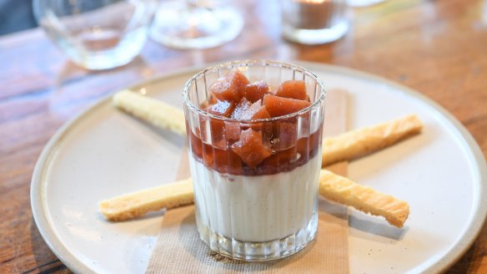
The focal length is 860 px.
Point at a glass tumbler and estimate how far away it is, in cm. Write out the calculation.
Pixel: (248, 182)
Edges: (251, 60), (258, 261)
Span in the image = sqrt((258 - 251)^2 + (261 - 60)^2) = 201 px
True span ≈ 10.9 cm
Distance = focal length * true span / span in the image = 860 * 10.9 / 201 = 46.6 cm
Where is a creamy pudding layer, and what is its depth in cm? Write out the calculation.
Pixel: (256, 200)
Edges: (196, 202), (316, 199)
Span in the image = sqrt((316 - 196)^2 + (202 - 199)^2) = 120 px
True span ≈ 6.6 cm
Distance = focal length * true span / span in the image = 860 * 6.6 / 120 = 47.3 cm
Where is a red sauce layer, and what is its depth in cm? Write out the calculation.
Pixel: (254, 137)
Edges: (188, 130), (321, 127)
Span in the image = sqrt((321 - 188)^2 + (130 - 127)^2) = 133 px
True span ≈ 7.1 cm
Distance = focal length * true span / span in the image = 860 * 7.1 / 133 = 45.9 cm
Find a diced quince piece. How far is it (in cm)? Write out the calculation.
Pixel: (283, 105)
Edges: (263, 104), (309, 105)
Span in the image = sqrt((309 - 263)^2 + (105 - 104)^2) = 46 px
True span ≈ 2.4 cm
Distance = focal length * true span / span in the image = 860 * 2.4 / 46 = 44.9 cm
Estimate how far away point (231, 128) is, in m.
0.449
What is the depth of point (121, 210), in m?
0.504
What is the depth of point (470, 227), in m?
0.473
